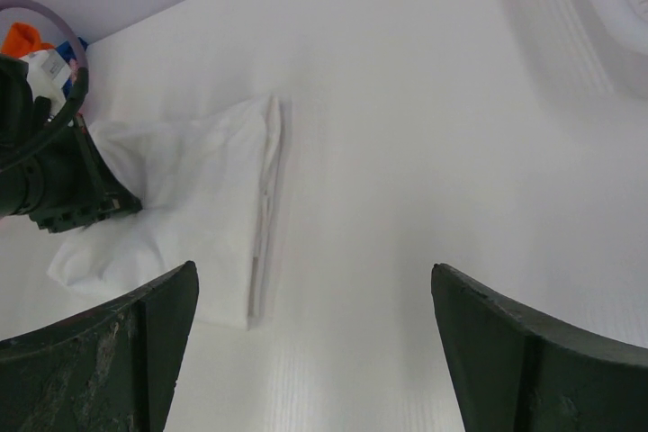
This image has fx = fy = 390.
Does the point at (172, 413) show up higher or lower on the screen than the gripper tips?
The point at (172, 413) is lower in the image.
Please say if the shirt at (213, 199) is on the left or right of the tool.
For alignment with the shirt at (213, 199), the direction of travel is left.
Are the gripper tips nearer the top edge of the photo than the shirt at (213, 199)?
No.
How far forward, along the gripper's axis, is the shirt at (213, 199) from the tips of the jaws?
The remaining forward travel before the fingers are even with the shirt at (213, 199) is 20.0 centimetres.
